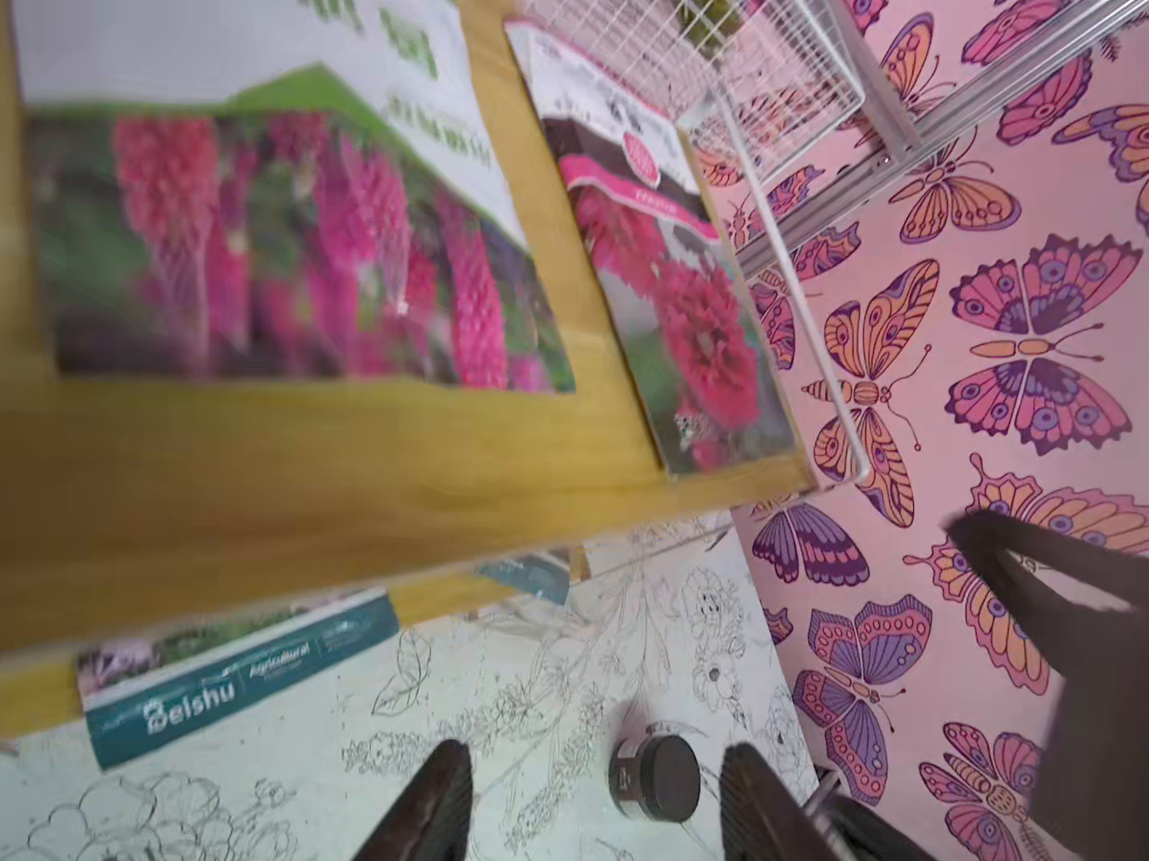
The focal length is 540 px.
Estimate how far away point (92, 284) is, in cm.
8.0
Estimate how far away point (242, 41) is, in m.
0.11
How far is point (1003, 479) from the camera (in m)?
0.63
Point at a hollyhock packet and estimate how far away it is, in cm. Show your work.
Pixel: (683, 310)
Opposite edges: (590, 59), (736, 464)
Span in the image = sqrt((736 - 590)**2 + (464 - 59)**2) = 431 px
Real span ~ 17.5 cm
Distance from the camera = focal length * real span / span in the image = 540 * 17.5 / 431 = 21.9 cm
